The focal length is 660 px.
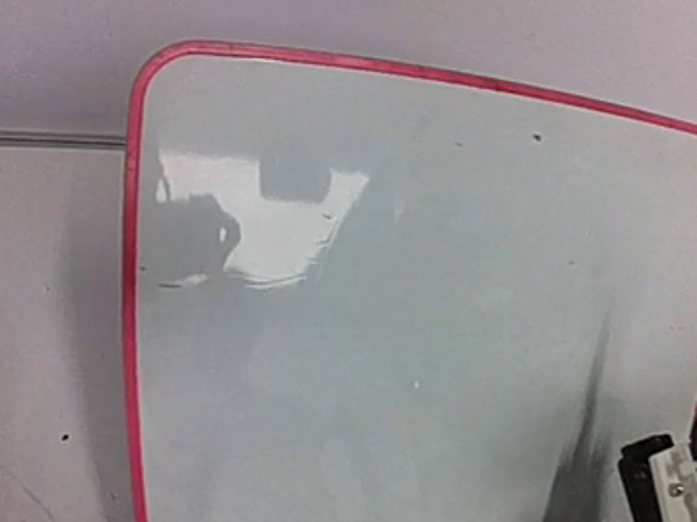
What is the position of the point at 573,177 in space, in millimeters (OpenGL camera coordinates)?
(112, 43, -317)

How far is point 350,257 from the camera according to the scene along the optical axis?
29.2cm

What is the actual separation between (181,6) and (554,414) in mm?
460

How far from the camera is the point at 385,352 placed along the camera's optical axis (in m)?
0.310

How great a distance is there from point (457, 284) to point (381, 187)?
63 mm

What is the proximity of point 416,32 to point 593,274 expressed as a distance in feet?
1.198

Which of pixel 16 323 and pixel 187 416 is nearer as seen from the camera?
pixel 187 416

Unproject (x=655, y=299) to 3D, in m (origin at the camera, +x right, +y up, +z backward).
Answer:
(0.178, -0.020, -0.356)

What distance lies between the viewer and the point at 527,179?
31.0 centimetres

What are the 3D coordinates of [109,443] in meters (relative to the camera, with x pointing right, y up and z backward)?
(-0.152, -0.110, -0.387)

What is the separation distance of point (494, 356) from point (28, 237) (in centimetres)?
37.4

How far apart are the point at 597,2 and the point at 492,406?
472 millimetres

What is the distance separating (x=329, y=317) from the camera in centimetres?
29.7

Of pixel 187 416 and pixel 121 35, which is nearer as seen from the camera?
pixel 187 416

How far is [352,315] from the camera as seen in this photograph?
0.984 ft

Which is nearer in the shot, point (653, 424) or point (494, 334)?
point (494, 334)

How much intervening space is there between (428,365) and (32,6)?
1.561 ft

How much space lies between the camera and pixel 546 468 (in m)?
0.363

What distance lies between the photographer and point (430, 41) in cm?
62.4

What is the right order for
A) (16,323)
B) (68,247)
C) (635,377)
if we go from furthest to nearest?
(68,247)
(16,323)
(635,377)

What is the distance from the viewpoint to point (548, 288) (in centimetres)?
33.2

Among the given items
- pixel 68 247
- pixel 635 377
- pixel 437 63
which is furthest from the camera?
pixel 437 63

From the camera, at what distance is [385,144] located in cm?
28.4
